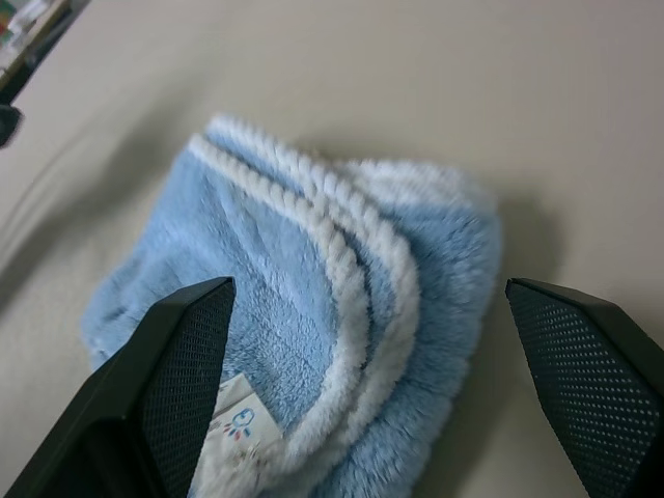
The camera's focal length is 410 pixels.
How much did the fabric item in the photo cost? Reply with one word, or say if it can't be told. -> Unknown
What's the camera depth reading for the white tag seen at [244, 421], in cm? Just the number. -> 13.1
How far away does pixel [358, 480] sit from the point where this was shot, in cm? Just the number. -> 10.4
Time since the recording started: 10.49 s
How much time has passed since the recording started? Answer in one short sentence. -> 10.49 seconds have passed since the recording started.
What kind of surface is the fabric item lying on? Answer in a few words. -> A plain beige surface
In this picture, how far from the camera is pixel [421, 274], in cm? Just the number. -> 11.3
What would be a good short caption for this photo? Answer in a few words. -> Blue towel between gripper fingers
